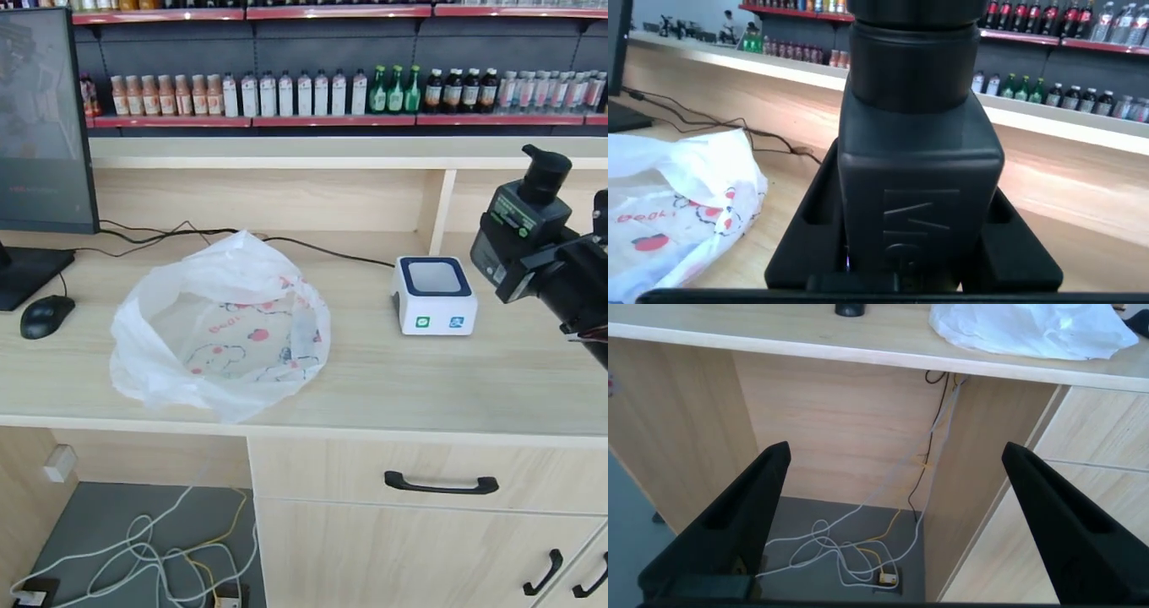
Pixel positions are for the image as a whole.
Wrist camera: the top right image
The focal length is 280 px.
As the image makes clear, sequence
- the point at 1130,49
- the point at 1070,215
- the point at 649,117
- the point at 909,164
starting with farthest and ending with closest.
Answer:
the point at 1130,49, the point at 649,117, the point at 1070,215, the point at 909,164

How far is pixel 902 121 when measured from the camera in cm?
6.6

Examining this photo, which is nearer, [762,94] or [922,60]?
[922,60]

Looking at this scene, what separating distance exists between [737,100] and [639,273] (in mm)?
490

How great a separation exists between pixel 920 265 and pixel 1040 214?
0.47m

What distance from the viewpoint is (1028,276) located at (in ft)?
0.22

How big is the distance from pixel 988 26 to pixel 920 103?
193.9 cm

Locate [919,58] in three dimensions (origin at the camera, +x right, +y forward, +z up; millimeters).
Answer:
(9, 60, 20)

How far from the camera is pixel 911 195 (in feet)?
0.21

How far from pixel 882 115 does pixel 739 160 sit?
1.184 ft

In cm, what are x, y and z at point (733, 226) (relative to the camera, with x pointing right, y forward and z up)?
(-15.2, 28.9, -7.9)

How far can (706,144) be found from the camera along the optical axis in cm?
40.0

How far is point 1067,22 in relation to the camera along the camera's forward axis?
155.1 centimetres

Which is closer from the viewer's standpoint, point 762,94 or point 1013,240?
point 1013,240

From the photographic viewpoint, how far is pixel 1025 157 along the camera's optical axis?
0.45 meters

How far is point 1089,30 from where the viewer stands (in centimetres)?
153.8

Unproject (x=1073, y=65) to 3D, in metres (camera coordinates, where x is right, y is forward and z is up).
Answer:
(1.188, 1.654, 0.528)

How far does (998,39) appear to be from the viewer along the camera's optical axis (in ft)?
5.70

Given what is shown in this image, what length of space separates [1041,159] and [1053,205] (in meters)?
0.08

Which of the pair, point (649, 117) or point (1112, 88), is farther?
point (1112, 88)

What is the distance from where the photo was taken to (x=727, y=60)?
48.7cm

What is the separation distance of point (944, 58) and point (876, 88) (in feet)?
0.06

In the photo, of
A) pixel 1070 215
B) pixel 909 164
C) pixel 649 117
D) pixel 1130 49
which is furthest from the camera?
pixel 1130 49
